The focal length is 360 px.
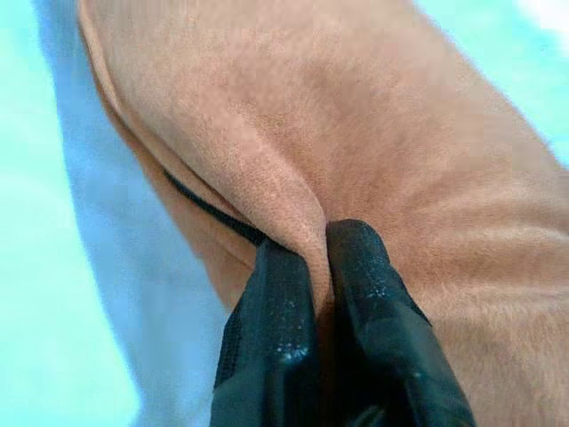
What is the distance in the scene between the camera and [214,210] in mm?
103

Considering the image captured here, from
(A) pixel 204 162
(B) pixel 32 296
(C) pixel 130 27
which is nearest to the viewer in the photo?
(A) pixel 204 162

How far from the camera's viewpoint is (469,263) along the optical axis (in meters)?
0.100

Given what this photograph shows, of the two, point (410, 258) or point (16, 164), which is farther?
point (16, 164)

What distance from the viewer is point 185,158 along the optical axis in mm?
92

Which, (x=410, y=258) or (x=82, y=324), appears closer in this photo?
(x=410, y=258)

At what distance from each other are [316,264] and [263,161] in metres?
0.027

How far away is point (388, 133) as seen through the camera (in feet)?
0.363

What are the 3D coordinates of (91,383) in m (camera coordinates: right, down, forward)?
(-0.079, 0.069, 0.144)

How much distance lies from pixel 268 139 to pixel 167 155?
32 mm

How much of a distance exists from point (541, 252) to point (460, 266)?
0.035 m

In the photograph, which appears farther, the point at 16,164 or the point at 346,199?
the point at 16,164

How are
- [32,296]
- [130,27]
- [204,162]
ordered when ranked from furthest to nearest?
[32,296]
[130,27]
[204,162]

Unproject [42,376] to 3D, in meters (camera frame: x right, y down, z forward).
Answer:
(-0.097, 0.065, 0.141)

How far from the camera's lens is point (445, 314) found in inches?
3.52

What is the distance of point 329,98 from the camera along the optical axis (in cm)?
10.8

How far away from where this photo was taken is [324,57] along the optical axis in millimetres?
110

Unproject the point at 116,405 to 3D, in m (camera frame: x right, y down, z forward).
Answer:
(-0.069, 0.077, 0.143)

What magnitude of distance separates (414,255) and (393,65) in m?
0.065

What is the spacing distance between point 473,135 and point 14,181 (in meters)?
0.197

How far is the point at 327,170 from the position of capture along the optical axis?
0.341ft

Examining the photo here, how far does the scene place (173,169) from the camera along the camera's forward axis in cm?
10.6

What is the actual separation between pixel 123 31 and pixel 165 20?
0.057 feet
